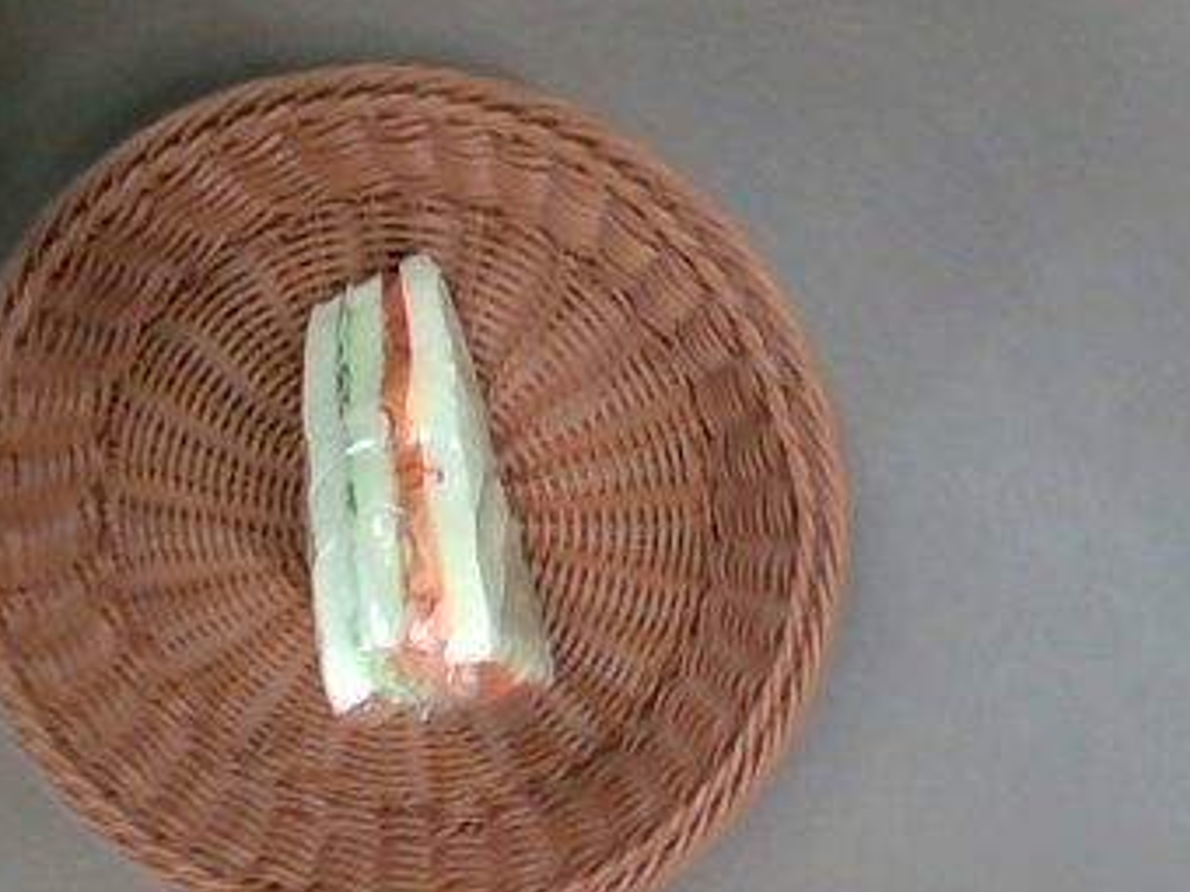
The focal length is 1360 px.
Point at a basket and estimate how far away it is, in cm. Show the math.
Position in the image: (106, 760)
Edges: (22, 246), (766, 776)
Span in pixels = √((766 − 22)² + (776 − 246)²) = 913 px
Physical span ≈ 29.1 cm
Depth = focal length × physical span / span in pixels = 1360 × 29.1 / 913 = 43.3 cm
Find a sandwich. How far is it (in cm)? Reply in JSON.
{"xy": [411, 498], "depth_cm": 39.1}
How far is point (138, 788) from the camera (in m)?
0.477
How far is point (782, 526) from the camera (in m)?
0.441
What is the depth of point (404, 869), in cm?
48.4
